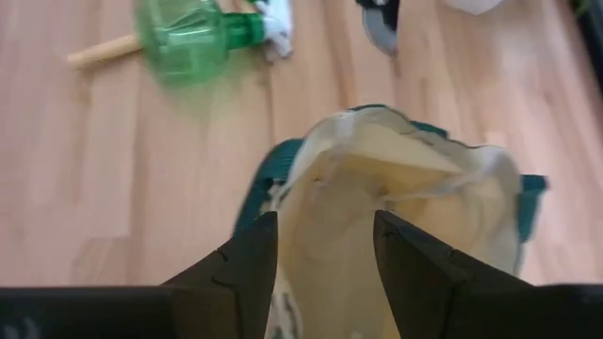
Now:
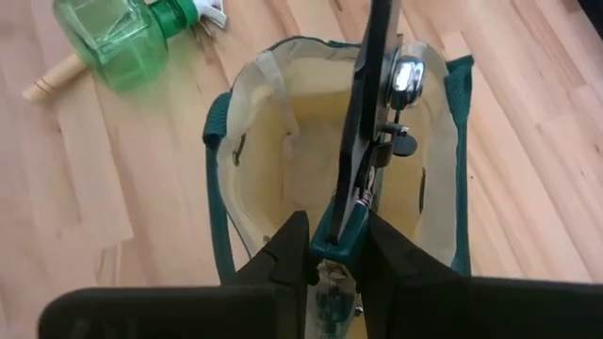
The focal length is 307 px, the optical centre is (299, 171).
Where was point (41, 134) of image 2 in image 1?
[69, 100]
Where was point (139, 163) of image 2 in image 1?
[159, 161]
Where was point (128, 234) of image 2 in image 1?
[123, 230]
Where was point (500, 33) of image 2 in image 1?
[541, 145]
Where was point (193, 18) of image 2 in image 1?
[258, 38]
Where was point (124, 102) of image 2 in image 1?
[164, 95]
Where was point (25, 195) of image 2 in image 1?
[30, 156]
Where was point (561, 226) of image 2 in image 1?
out of view
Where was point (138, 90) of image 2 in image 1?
[182, 89]
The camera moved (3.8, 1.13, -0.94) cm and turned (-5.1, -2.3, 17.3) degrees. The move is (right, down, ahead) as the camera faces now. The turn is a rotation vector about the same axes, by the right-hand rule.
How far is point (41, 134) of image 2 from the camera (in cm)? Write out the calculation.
In image 1: (69, 100)
Lens distortion: small
With the camera's turn undone = (69, 100) rotated by (5.1, 2.3, -17.3) degrees = (70, 143)
Shift in x = 70 − 41 = 29 px
Pixels from centre = 70 − 299 = -229 px
Depth = (focal length × move right − pixels from centre × move ahead) ÷ shift = (307 × 3.8 − (-229) × (-0.94)) ÷ 29 = (1166.6 − 215.26) ÷ 29 = 951.34 ÷ 29 = 32.8 cm
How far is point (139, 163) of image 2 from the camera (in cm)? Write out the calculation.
In image 1: (159, 161)
Lens distortion: small
With the camera's turn undone = (159, 161) rotated by (5.1, 2.3, -17.3) degrees = (173, 174)
Shift in x = 173 − 139 = 34 px
Pixels from centre = 173 − 299 = -126 px
Depth = (focal length × move right − pixels from centre × move ahead) ÷ shift = (307 × 3.8 − (-126) × (-0.94)) ÷ 34 = (1166.6 − 118.44) ÷ 34 = 1048.16 ÷ 34 = 30.8 cm
